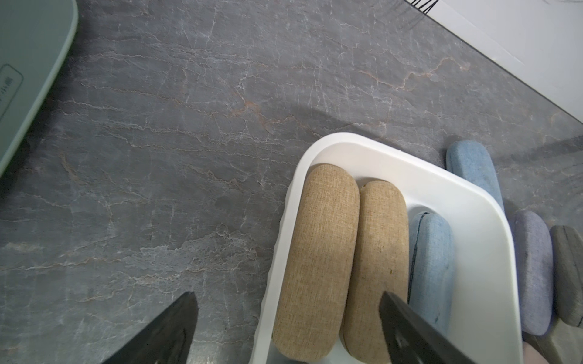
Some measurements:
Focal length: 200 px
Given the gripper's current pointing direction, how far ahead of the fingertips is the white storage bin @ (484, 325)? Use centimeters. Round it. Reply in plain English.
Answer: The approach-axis offset between the TCP and the white storage bin @ (484, 325) is 6 centimeters.
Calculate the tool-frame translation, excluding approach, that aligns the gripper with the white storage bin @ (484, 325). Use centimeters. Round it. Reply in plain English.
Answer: The alignment correction needed for the white storage bin @ (484, 325) in the tool frame is 20 centimeters to the right and 13 centimeters down.
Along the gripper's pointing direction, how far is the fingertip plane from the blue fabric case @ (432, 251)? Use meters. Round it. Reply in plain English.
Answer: Counting only the direction the gripper points, the blue fabric case @ (432, 251) is ahead of the jaw tips by 0.10 meters.
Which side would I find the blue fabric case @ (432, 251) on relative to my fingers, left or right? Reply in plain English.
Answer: From the hand's current position, the blue fabric case @ (432, 251) is to the right.
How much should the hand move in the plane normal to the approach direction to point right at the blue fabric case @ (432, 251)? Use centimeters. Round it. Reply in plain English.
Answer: The alignment correction needed for the blue fabric case @ (432, 251) in the tool frame is 15 centimeters to the right and 7 centimeters down.
